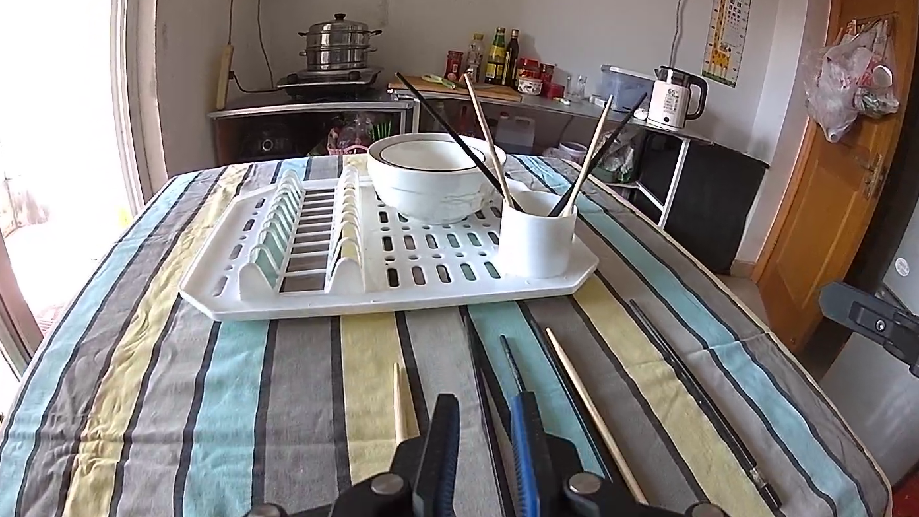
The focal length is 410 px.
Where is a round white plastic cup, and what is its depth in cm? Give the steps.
Location: (534, 243)
Edge pixels: (500, 230), (572, 240)
Apparent size = √((572 - 500)² + (240 - 230)²) = 73 px
Real size ≈ 6.5 cm
Distance from the camera = focal length · real size / apparent size = 410 · 6.5 / 73 = 36.5 cm
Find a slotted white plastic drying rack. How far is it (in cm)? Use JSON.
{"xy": [292, 247], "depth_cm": 37.2}
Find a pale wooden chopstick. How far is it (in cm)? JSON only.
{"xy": [402, 405], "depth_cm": 24.6}
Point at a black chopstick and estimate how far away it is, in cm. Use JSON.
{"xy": [721, 425], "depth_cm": 25.5}
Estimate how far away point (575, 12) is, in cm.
137.6
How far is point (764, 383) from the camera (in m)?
0.296
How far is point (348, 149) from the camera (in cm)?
123.5
